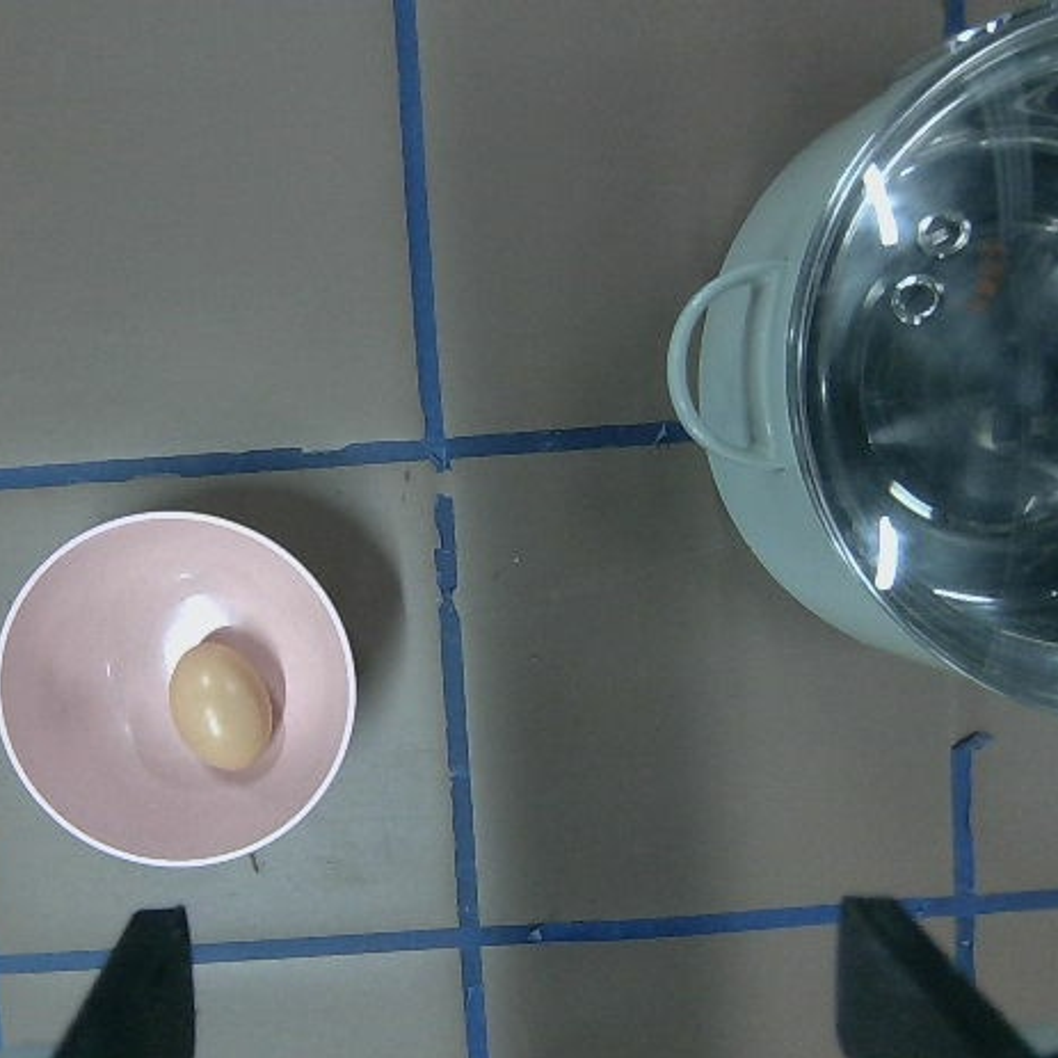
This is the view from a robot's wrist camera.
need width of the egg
4.7 centimetres.

